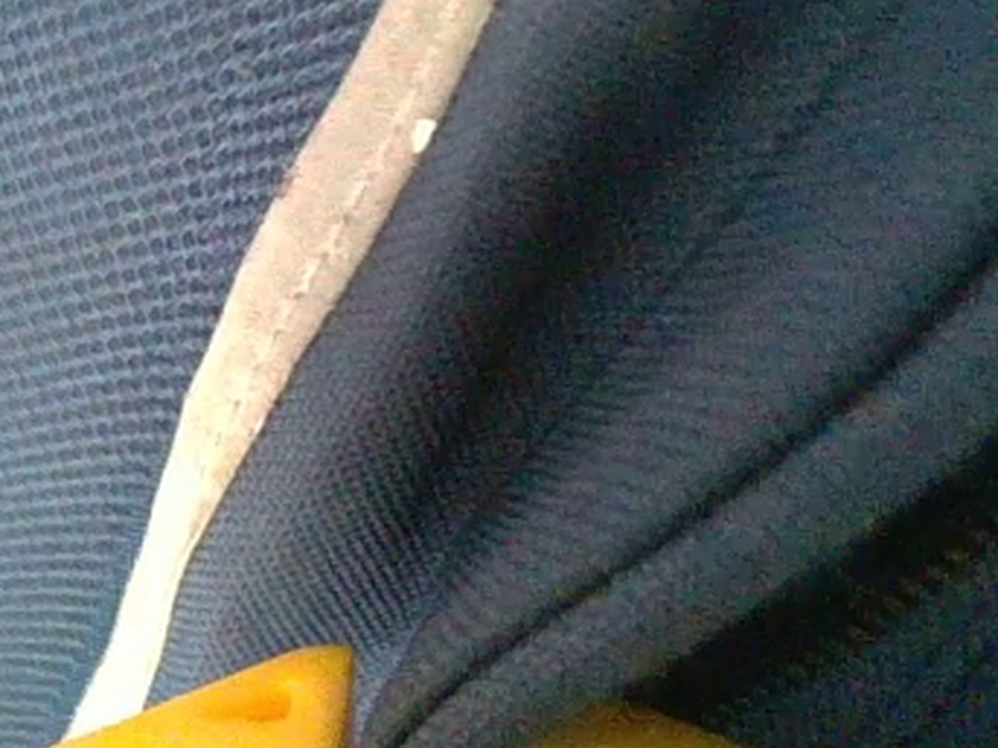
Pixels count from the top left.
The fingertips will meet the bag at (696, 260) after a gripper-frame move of 0.022 m right, 0.039 m up and 0.003 m forward.
